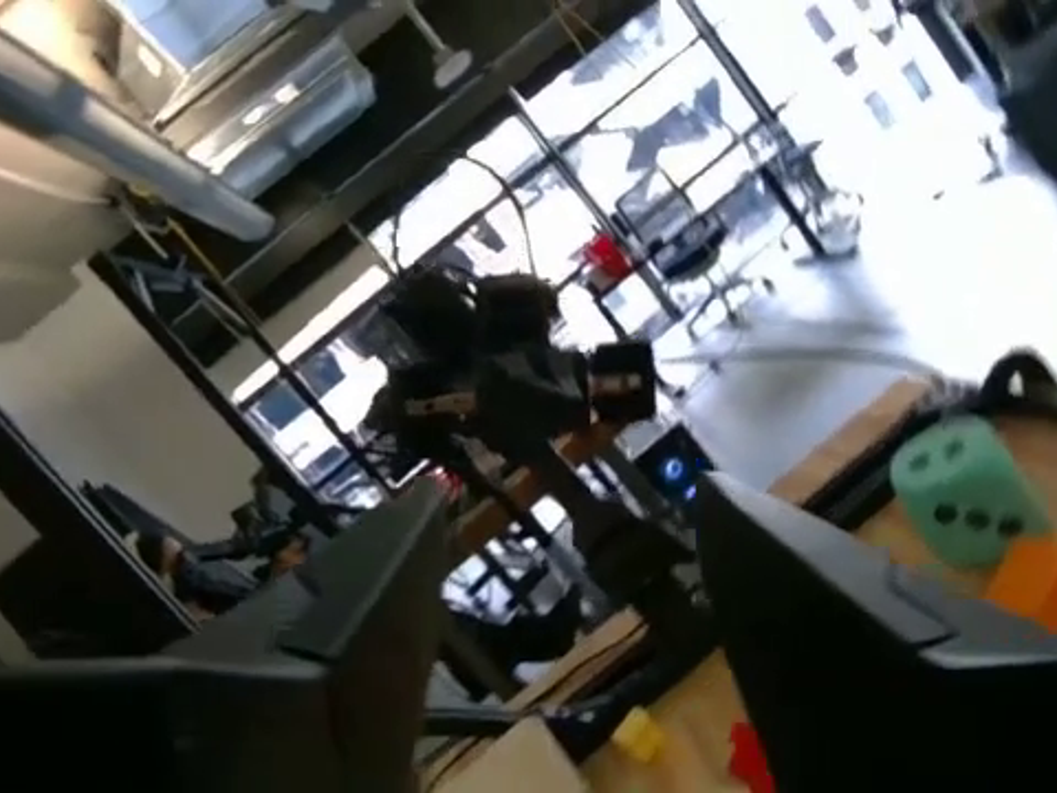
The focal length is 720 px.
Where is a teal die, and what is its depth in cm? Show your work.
Location: (963, 485)
Edge pixels: (914, 525), (1013, 464)
Size in the image = √((1013 − 914)² + (525 − 464)²) = 116 px
Physical size ≈ 8.2 cm
Distance = focal length × physical size ÷ size in the image = 720 × 8.2 ÷ 116 = 50.9 cm
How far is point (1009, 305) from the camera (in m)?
2.775
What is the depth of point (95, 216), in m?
3.838
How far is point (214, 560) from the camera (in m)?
2.046
